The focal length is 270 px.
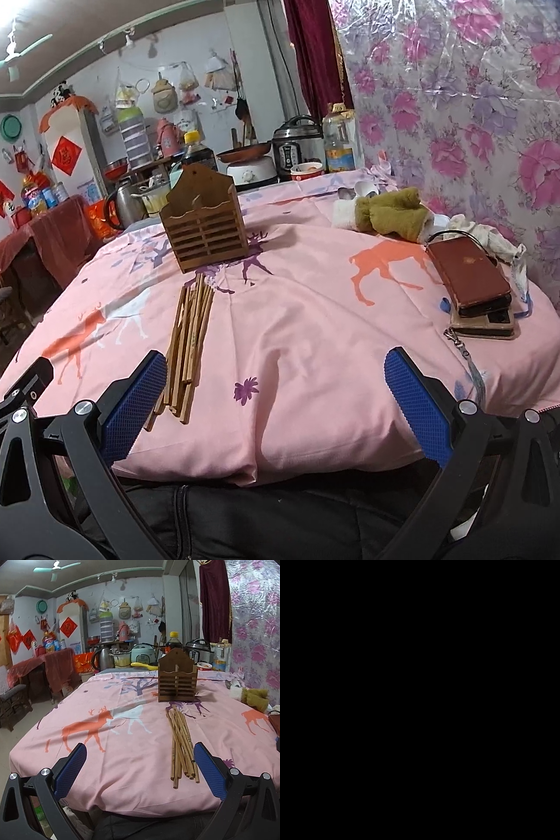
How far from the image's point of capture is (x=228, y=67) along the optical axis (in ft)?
6.326

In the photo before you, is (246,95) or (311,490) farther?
(246,95)

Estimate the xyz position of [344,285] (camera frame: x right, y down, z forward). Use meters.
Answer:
(0.091, 0.008, 0.366)

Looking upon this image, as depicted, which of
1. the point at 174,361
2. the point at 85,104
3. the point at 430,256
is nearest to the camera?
the point at 174,361

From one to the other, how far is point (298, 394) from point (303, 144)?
3.421ft

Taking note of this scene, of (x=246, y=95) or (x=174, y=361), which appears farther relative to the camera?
(x=246, y=95)

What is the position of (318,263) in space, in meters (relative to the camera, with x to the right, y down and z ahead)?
(0.063, -0.028, 0.429)

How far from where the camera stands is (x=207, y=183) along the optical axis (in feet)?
1.589

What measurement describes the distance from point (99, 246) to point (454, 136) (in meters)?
2.554

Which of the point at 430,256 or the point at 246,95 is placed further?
the point at 246,95

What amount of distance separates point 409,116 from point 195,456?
755 millimetres

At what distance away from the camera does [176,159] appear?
2060 millimetres

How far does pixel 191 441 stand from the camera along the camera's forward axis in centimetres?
20.6

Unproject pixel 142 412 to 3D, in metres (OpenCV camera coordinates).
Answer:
(-0.050, 0.049, 0.079)

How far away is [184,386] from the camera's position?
0.270m

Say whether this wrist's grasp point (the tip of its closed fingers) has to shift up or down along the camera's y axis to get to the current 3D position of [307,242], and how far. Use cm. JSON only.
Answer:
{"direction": "up", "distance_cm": 10.4}

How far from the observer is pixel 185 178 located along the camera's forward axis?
0.475m

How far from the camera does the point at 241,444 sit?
0.647 feet

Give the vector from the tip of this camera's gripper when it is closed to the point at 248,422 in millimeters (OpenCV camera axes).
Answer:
(-27, 92, 80)

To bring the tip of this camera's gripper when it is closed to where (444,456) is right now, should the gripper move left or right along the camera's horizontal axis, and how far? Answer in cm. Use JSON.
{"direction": "right", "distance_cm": 4.8}

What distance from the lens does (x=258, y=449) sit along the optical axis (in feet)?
0.636

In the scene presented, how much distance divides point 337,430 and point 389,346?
0.106m

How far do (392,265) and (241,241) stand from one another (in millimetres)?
274

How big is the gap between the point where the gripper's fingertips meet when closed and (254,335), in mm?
196

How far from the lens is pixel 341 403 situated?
0.718 ft

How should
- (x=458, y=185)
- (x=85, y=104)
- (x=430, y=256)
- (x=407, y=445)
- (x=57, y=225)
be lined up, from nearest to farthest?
(x=407, y=445)
(x=430, y=256)
(x=458, y=185)
(x=57, y=225)
(x=85, y=104)

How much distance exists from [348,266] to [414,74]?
1.563ft
